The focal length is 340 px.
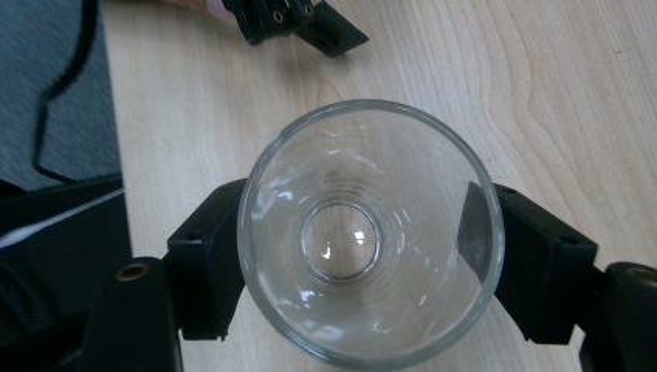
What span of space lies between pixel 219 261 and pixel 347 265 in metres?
0.12

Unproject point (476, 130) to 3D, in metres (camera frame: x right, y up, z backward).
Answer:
(0.089, 0.033, -0.202)

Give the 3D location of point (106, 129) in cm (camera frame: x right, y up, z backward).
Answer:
(-56.7, 14.4, -85.6)

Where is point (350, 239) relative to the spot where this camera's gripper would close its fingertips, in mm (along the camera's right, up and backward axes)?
(4, -22, -70)

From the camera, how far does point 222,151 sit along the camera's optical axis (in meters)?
0.20

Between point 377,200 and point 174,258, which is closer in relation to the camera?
point 174,258

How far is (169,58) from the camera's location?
0.675ft

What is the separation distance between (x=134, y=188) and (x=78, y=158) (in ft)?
2.75

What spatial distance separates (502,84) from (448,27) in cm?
5.0

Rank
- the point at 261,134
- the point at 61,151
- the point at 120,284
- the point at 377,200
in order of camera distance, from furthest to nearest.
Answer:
the point at 61,151 → the point at 261,134 → the point at 377,200 → the point at 120,284

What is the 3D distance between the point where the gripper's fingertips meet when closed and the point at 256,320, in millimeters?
102

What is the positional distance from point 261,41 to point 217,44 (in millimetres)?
66

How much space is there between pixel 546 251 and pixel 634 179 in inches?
7.51

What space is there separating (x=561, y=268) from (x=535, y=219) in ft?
0.04

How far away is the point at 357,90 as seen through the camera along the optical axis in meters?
0.20

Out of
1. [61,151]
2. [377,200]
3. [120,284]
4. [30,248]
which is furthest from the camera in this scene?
[61,151]

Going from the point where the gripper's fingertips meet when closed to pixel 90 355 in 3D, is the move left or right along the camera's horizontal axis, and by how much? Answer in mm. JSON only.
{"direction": "left", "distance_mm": 42}

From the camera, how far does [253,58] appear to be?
0.678 ft

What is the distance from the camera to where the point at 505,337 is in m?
0.18

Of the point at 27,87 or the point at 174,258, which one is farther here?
the point at 27,87

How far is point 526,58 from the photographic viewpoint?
0.21 metres

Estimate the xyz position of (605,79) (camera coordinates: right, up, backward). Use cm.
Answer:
(17.5, 6.7, -21.2)

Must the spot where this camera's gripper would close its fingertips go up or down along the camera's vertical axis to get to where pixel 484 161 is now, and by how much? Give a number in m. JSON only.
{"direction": "up", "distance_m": 0.021}

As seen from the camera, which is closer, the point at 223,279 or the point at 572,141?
the point at 223,279

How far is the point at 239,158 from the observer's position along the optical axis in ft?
0.64

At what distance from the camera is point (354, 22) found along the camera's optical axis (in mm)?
214

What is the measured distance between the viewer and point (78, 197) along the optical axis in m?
0.29
